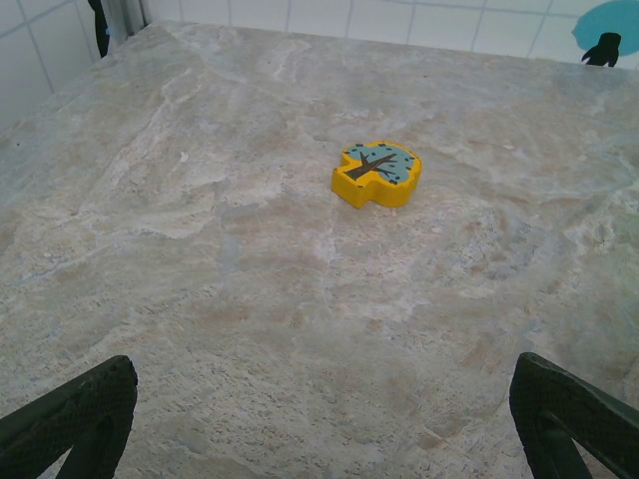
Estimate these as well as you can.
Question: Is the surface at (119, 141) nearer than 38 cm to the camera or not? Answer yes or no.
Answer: Yes.

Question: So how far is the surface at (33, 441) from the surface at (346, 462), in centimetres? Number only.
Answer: 9.7

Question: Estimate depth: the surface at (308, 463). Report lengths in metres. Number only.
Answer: 0.130

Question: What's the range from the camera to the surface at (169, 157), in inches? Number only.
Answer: 9.9

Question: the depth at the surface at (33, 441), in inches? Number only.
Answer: 2.5

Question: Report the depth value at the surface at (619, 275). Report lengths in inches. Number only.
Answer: 7.9

